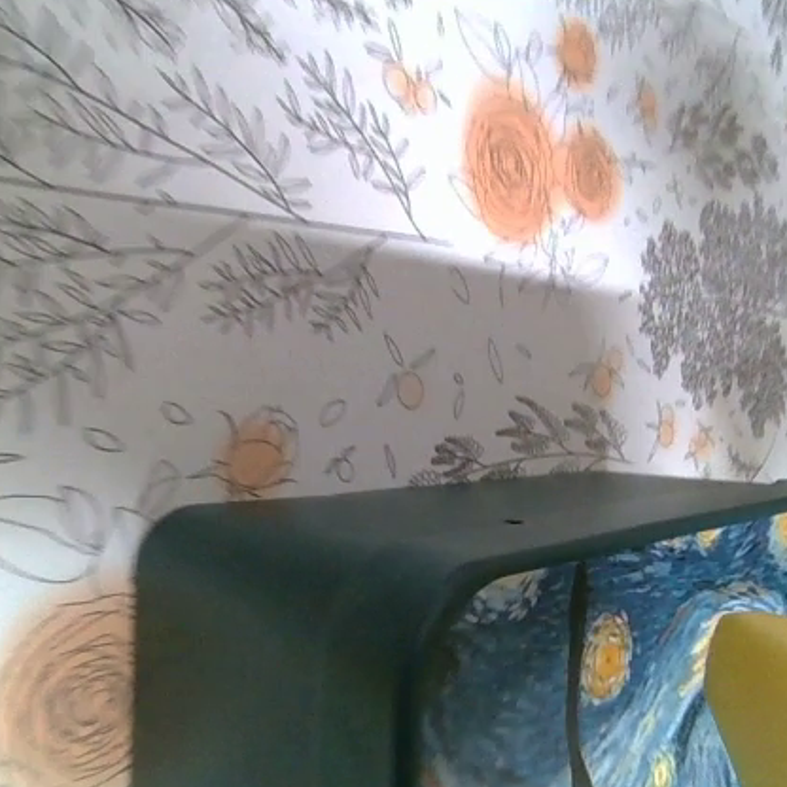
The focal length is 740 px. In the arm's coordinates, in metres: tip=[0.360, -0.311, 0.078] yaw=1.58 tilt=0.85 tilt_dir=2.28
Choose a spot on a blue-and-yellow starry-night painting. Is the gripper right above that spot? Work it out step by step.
Blue-and-yellow starry-night painting: at (500, 757)
Going straight down, the gripper lands at: (342, 651)
Error right in the picture ≈ 0.012 m
Error up in the picture ≈ -0.011 m
Picture right, in the arm's axes = (cos(yaw), sin(yaw)) = (cos(1.58), sin(1.58)) = (-0.009, 1.000)
Picture up, in the arm's axes = (-sin(yaw), cos(yaw)) = (-1.000, -0.009)
Move = error right × picture right + error up × picture up = 0.012 × (-0.009, 1.000) + (-0.011) × (-1.000, -0.009) = (0.011, 0.012) m
Goal = tip + move = (0.360, -0.311) + (0.011, 0.012) = (0.371, -0.299) m
Distance to move = √(0.011² + 0.012²) = 0.016 m
Lined up (within 0.02 m)? 0.016 < 0.02, so yes
